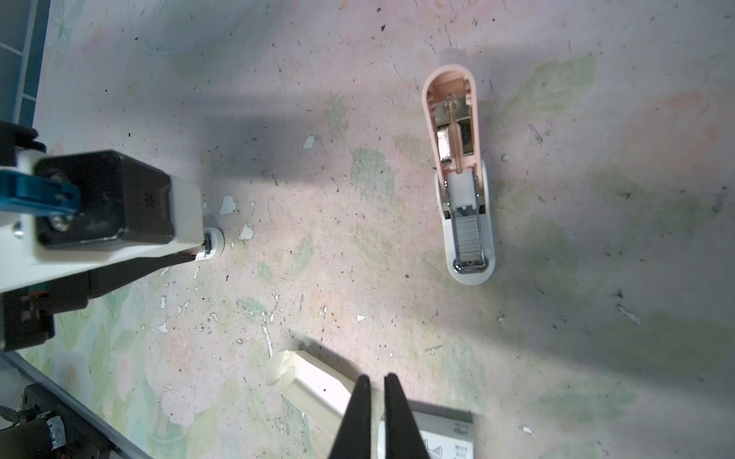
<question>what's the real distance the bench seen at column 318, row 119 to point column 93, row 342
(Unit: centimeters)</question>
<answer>37.6</answer>
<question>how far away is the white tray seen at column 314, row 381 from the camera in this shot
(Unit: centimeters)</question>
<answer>18.7</answer>
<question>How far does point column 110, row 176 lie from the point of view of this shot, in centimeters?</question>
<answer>9.1</answer>
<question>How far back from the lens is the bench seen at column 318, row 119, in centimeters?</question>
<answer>20.9</answer>
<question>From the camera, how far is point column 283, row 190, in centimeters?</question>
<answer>21.8</answer>
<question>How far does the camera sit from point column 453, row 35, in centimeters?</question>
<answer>17.2</answer>
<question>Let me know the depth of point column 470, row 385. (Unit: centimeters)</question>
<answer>15.5</answer>
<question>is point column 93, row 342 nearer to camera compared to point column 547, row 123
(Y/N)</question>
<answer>N.</answer>
